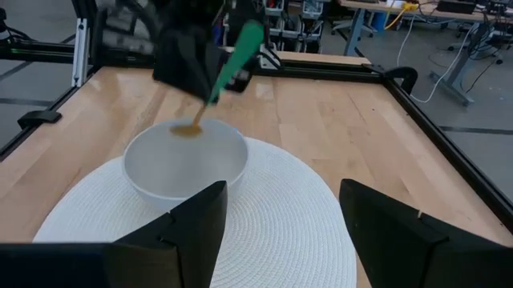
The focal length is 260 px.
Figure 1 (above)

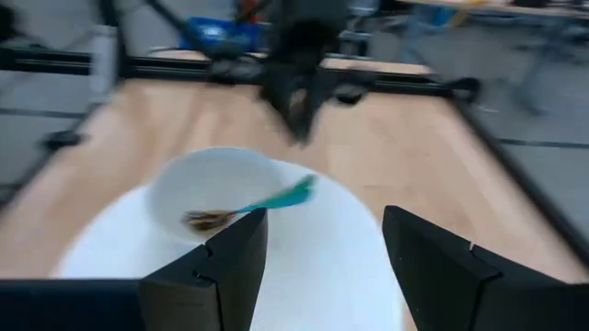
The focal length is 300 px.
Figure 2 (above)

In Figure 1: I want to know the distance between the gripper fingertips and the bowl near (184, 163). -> 11.0 inches, roughly.
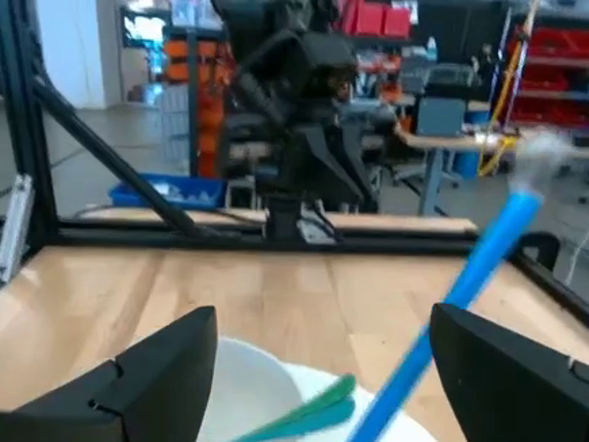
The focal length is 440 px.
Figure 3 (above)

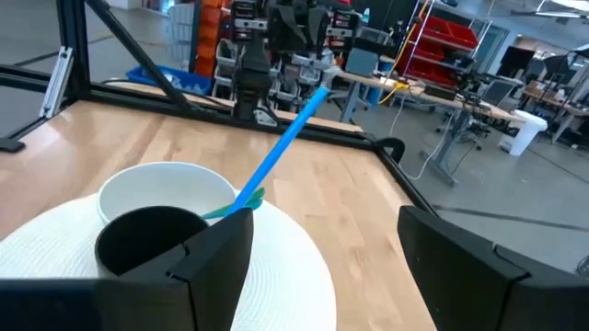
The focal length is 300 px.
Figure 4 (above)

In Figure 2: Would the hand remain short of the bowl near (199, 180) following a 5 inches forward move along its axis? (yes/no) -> yes
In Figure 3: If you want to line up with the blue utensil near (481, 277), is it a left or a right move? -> My answer: right.
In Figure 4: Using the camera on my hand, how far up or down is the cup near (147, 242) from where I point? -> Go 3.4 inches down.
